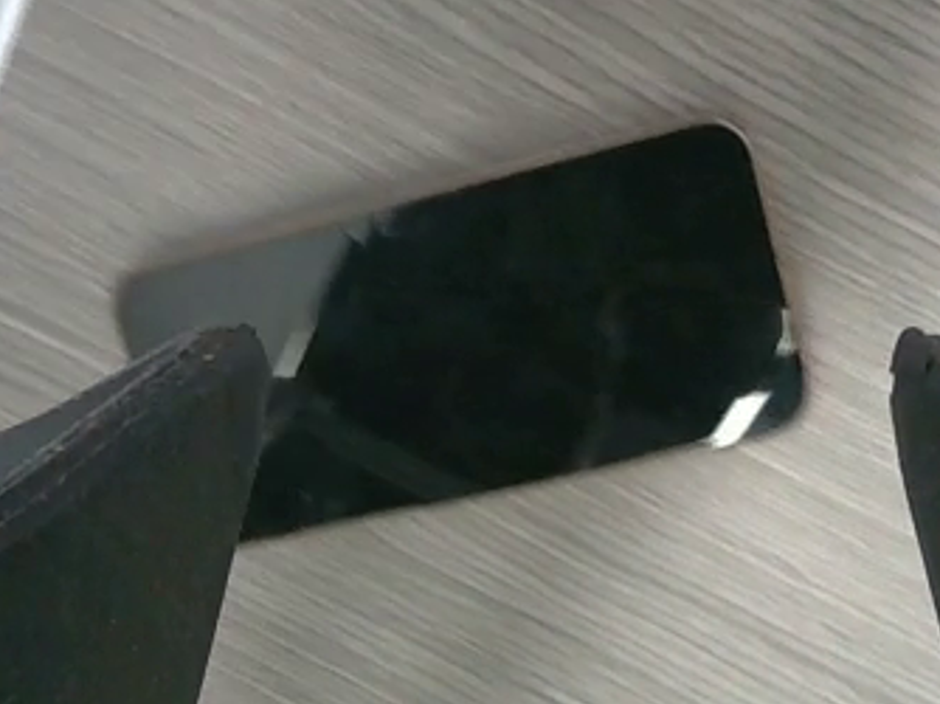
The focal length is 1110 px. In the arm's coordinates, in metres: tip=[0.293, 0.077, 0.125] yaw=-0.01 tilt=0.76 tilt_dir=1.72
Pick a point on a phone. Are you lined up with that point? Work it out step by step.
Phone: pixel (572, 313)
Where the gripper would land if lowered straight down: (650, 241)
Offset right in the image: about -0.019 m
Offset up in the image: about -0.018 m
Image right, in the arm's axes = (cos(yaw), sin(yaw)) = (cos(-0.01), sin(-0.01)) = (1.000, -0.010)
Image up, in the arm's axes = (-sin(yaw), cos(yaw)) = (0.010, 1.000)
Move = offset right * image right + offset up * image up = -0.019 * (1.000, -0.010) + (-0.018) * (0.010, 1.000) = (-0.019, -0.018) m
New position = tip + move = (0.293, 0.077) + (-0.019, -0.018) = (0.274, 0.059) m
Distance to move = sqrt((-0.019)^2 + (-0.018)^2) = 0.026 m
Lined up (within 0.02 m)? 0.026 >= 0.02, so no
